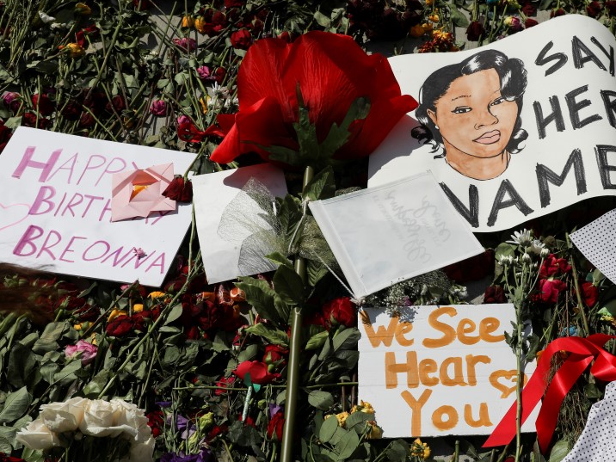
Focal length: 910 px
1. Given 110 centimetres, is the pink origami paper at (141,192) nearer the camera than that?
No.
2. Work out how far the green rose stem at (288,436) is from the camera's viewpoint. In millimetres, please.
1356 millimetres.
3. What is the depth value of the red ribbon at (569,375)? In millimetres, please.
1347 millimetres.
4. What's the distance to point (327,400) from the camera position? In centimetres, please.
140.9 centimetres.
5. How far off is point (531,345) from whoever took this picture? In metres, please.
1.418 metres.
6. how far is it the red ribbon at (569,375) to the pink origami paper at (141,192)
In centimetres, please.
85.3 centimetres.
